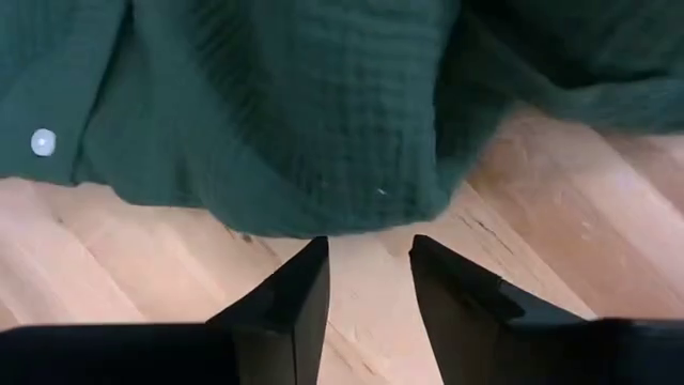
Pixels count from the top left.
1. Based on the wrist camera, what up or down move of the end effector aligns it with the small white button?
a) up: 0.021 metres b) down: 0.021 metres
a) up: 0.021 metres
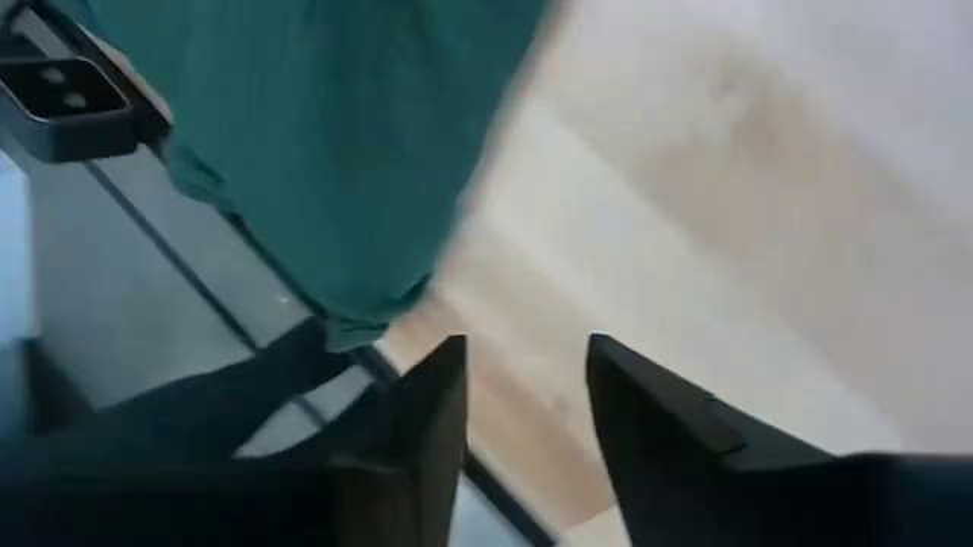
2. Based on the wrist camera, what up or down move of the end effector aligns it with the cloth at (x=329, y=93)?
a) down: 0.055 metres b) up: 0.055 metres
b) up: 0.055 metres
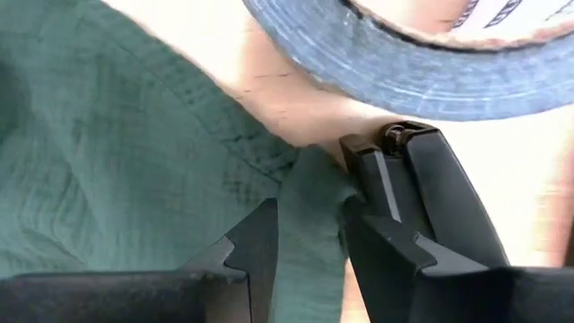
3. Based on the wrist camera, what up or down move of the end effector aligns it with the green cloth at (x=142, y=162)?
Up: 0.009 metres
